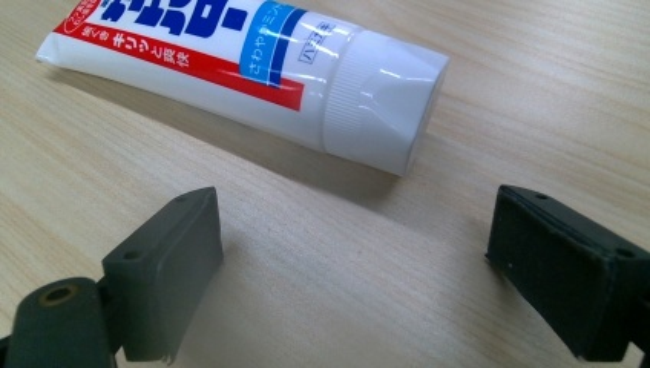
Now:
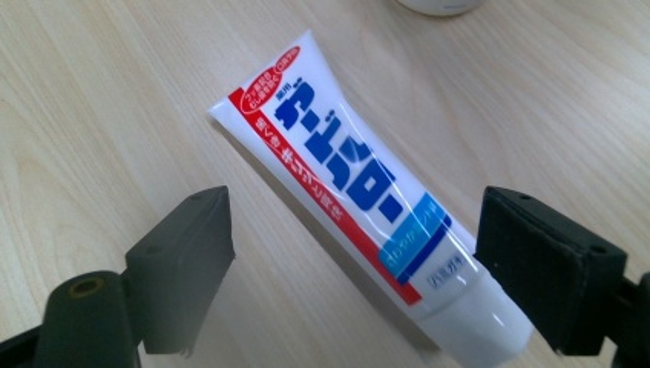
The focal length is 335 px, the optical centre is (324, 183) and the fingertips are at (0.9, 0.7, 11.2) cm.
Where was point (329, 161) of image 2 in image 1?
[162, 19]
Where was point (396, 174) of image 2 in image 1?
out of view
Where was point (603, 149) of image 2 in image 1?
out of view
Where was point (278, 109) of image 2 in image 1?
[104, 13]
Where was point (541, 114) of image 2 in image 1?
out of view
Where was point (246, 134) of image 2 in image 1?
[74, 52]
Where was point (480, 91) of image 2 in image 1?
out of view
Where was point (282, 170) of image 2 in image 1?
[119, 60]
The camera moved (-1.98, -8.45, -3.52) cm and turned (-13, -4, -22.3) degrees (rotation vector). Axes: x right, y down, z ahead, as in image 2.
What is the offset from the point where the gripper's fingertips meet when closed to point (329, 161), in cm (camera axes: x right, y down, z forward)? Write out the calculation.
Match in image 1: (162, 19)
Lens distortion: small
Without the rotation = (162, 19) rotated by (13, 4, 22.3) degrees = (264, -137)
Disparity in y = -137 - 161 = -298 px
Pixels from centre = -137 - 183 = -320 px
Depth = (focal length * move down - pixels from centre * move ahead) / disparity = (335 * (-8.45) - (-320) * (-3.52)) / (-298) = (-2830.75 - 1126.4) / (-298) = -3957.15 / (-298) = 13.3 cm
Right of the camera = (x - centre x) * depth / focal length = (329 - 324) * 13.3 / 335 = 0.2 cm
Down from the camera = (y - centre y) * depth / focal length = (161 - 183) * 13.3 / 335 = -0.9 cm
Offset = (right, down, depth) - fingertips = (0.2, -0.9, 13.3) - (0.9, 0.7, 11.2) = (-0.7, -1.6, 2.1) cm
Between the fingers? no
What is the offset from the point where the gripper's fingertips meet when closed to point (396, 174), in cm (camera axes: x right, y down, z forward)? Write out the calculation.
Match in image 1: out of view, so can't triangulate
Depth by eye ≈ 12.5 cm
Right of the camera = (x - centre x) * depth / focal length = (396 - 324) * 12.5 / 335 = 2.7 cm
Down from the camera = (y - centre y) * depth / focal length = (174 - 183) * 12.5 / 335 = -0.3 cm
Offset = (right, down, depth) - fingertips = (2.7, -0.3, 12.5) - (0.9, 0.7, 11.2) = (1.8, -1.0, 1.3) cm
Between the fingers? no
